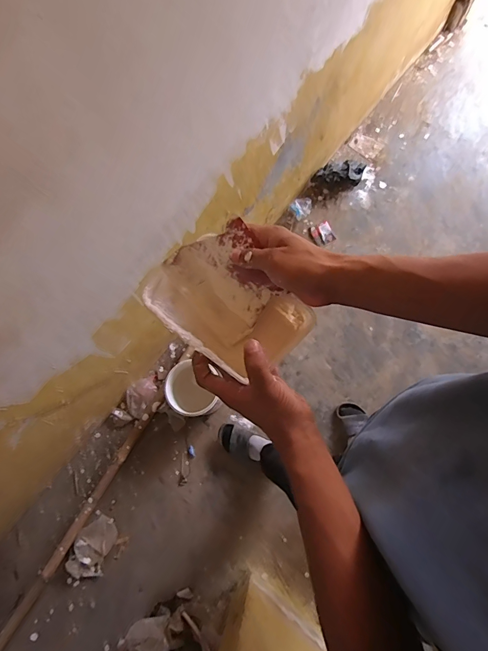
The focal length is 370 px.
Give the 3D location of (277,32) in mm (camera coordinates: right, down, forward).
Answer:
(73, -604, 769)

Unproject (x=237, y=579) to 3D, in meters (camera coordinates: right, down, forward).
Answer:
(-0.018, 0.844, 1.214)

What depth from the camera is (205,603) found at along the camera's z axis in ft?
3.932

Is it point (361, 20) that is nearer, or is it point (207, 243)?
point (207, 243)

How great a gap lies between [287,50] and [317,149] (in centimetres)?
55.8

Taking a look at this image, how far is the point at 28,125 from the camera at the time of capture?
20.71 inches

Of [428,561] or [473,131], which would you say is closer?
[428,561]

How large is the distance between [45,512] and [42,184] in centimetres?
119.0

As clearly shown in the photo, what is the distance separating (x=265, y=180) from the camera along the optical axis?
3.865 ft

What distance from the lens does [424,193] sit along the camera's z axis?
147.3cm

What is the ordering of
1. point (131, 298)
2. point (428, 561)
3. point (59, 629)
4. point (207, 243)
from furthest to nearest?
point (59, 629) > point (131, 298) > point (207, 243) > point (428, 561)

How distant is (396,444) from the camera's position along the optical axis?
0.437 m

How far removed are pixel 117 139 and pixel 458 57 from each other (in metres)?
1.761

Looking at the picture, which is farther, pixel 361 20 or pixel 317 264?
pixel 361 20

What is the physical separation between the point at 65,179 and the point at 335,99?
95.7 centimetres

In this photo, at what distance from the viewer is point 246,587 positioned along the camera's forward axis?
1.138m

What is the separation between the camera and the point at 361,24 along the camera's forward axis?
101.4cm

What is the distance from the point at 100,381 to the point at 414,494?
1008 millimetres

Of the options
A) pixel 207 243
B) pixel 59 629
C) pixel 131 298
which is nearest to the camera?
pixel 207 243

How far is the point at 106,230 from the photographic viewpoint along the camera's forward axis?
0.796 meters

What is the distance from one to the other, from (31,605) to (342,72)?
196.3cm

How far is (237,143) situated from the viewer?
0.918m

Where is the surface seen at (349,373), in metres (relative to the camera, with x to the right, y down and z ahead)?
(0.395, 0.178, 1.344)
